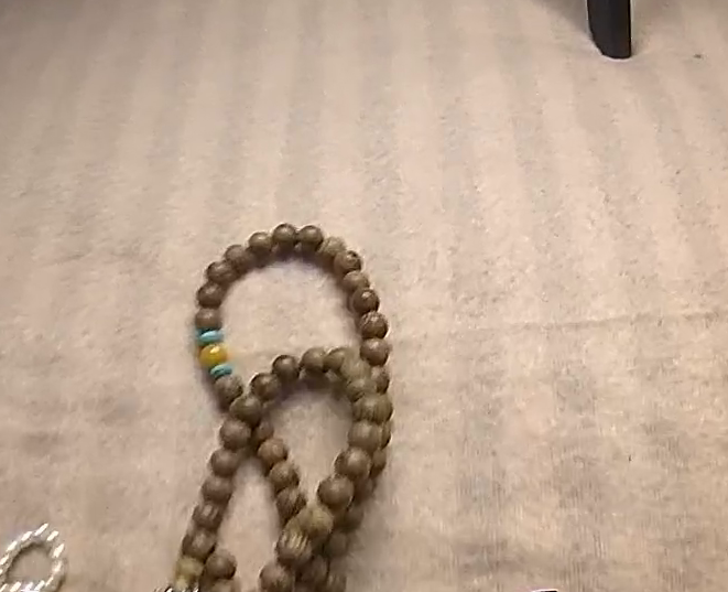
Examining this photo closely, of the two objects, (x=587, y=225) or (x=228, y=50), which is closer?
(x=587, y=225)

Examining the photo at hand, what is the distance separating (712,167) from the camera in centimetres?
16.8

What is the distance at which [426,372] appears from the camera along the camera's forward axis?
0.148 m

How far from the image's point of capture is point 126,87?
20.8cm

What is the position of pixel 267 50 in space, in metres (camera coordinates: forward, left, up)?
(0.206, 0.029, 0.079)

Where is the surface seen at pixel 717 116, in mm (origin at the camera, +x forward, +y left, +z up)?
(176, -104, 56)

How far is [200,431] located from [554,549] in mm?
81

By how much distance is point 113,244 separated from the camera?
0.577 feet

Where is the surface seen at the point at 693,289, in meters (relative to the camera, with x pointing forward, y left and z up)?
(0.152, -0.080, 0.004)

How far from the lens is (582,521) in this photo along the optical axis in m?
0.128

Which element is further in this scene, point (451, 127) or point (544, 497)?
point (451, 127)

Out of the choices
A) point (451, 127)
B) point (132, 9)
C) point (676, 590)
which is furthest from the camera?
point (132, 9)

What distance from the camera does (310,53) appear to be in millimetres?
202

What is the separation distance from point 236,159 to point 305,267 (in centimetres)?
4.1

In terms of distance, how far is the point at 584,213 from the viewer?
0.540 ft

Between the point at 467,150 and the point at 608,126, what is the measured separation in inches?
1.63

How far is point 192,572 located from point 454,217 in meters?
0.103

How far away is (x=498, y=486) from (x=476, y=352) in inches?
1.21

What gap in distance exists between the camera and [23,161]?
0.653ft

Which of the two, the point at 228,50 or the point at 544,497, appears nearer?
the point at 544,497

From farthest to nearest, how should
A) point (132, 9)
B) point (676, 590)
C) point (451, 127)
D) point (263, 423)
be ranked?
point (132, 9), point (451, 127), point (263, 423), point (676, 590)

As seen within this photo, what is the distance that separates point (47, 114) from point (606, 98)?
0.177 meters

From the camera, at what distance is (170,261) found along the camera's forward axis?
17.1 centimetres
